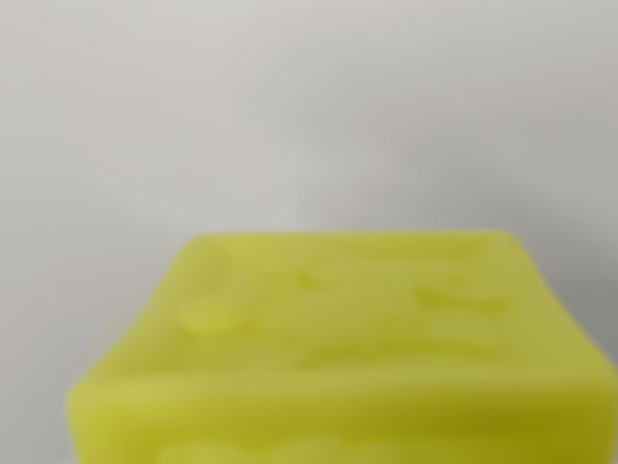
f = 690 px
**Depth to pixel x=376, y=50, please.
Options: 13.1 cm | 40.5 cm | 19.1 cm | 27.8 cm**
19.1 cm

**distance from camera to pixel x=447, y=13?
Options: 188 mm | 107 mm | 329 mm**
188 mm

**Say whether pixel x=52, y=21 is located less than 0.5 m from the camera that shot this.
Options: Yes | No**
Yes

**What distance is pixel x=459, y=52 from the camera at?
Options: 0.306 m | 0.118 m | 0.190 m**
0.190 m

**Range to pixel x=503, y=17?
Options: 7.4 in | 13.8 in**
7.4 in

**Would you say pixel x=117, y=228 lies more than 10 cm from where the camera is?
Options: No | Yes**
Yes

